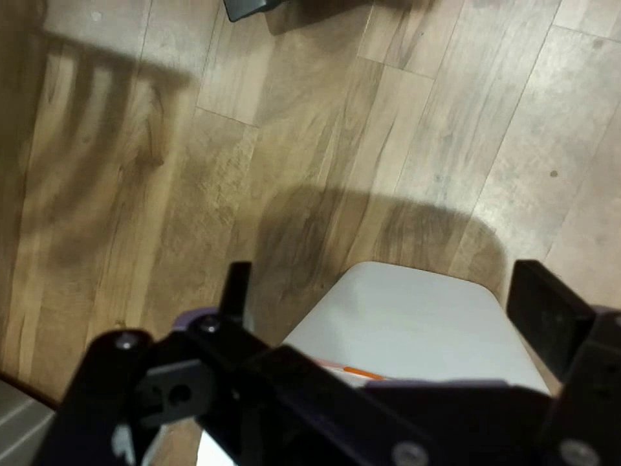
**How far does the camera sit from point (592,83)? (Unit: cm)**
83.0 centimetres.

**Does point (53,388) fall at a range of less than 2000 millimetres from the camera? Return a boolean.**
True

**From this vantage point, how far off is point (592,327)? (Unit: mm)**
123 millimetres.

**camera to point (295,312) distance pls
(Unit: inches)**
41.5 inches.

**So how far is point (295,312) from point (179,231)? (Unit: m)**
0.327 metres.

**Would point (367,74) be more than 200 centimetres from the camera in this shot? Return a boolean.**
False

